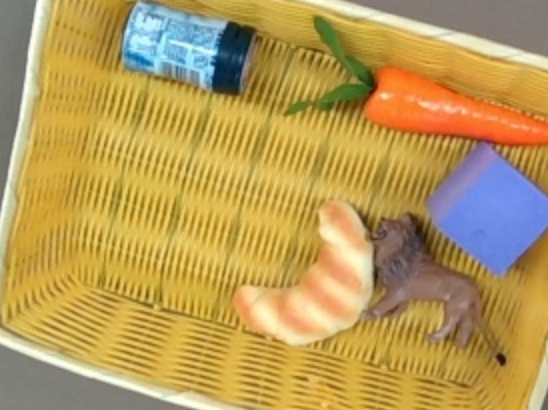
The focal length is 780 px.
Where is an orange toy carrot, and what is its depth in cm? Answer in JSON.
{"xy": [407, 101], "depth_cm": 51.6}
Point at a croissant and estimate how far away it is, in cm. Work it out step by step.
Pixel: (299, 315)
Edge pixels: (267, 335), (367, 235)
Apparent size = √((367 − 267)² + (335 − 235)²) = 141 px
True size ≈ 10.3 cm
Depth = focal length × true size ÷ apparent size = 780 × 10.3 ÷ 141 = 57.0 cm
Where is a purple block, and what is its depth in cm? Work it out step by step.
Pixel: (487, 209)
Edge pixels: (452, 175), (529, 245)
Apparent size = √((529 − 452)² + (245 − 175)²) = 104 px
True size ≈ 7.1 cm
Depth = focal length × true size ÷ apparent size = 780 × 7.1 ÷ 104 = 53.2 cm
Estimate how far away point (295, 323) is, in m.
0.552
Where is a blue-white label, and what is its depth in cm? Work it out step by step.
Pixel: (171, 45)
Edge pixels: (124, 32), (217, 55)
Apparent size = √((217 − 124)² + (55 − 32)²) = 96 px
True size ≈ 6.1 cm
Depth = focal length × true size ÷ apparent size = 780 × 6.1 ÷ 96 = 49.6 cm
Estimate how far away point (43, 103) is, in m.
0.496
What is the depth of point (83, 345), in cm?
54.2
